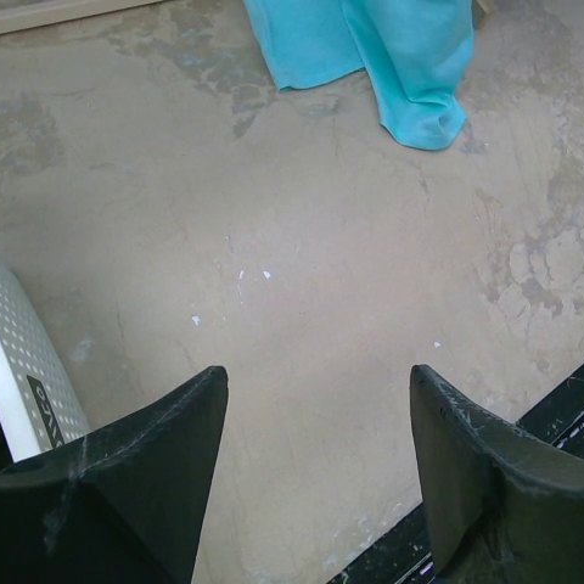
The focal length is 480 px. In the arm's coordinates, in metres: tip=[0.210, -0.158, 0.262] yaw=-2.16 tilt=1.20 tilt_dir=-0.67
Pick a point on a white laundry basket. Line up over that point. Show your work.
White laundry basket: at (39, 413)
Where the gripper would land: (266, 436)
Offset right in the image ≈ -0.125 m
Offset up in the image ≈ 0.000 m
Image right, in the arm's axes = (cos(yaw), sin(yaw)) = (cos(-2.16), sin(-2.16)) = (-0.556, -0.831)
Image up, in the arm's axes = (-sin(yaw), cos(yaw)) = (0.831, -0.556)
Move = offset right × image right + offset up × image up = -0.125 × (-0.556, -0.831) + 0.000 × (0.831, -0.556) = (0.070, 0.104) m
New position = tip + move = (0.210, -0.158) + (0.070, 0.104) = (0.280, -0.054) m
Distance to move = √(0.070² + 0.104²) = 0.125 m
Lined up before the move (within 0.02 m)? 0.125 ≥ 0.02, so no
